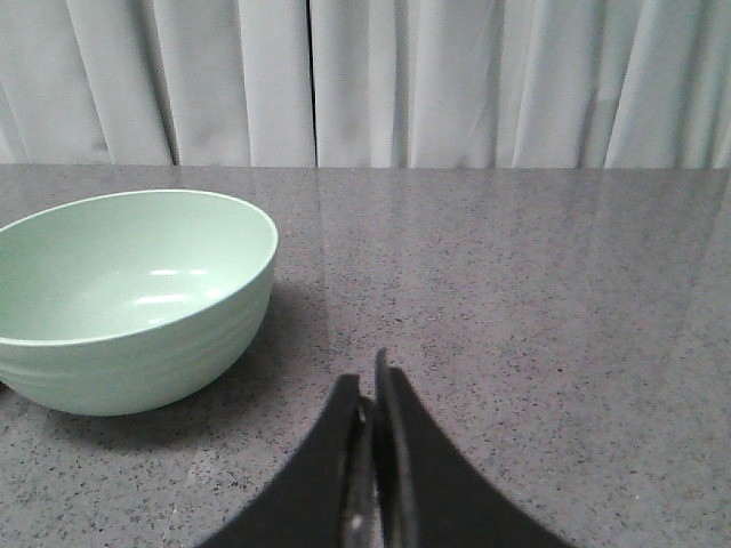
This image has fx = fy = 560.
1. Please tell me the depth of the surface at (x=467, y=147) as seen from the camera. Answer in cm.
75.9
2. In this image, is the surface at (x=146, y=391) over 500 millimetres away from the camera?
No.
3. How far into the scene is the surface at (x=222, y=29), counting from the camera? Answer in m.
0.710
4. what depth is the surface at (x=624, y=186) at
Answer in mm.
705
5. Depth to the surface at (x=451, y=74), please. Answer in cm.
70.9
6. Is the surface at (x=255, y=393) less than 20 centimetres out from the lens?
No.
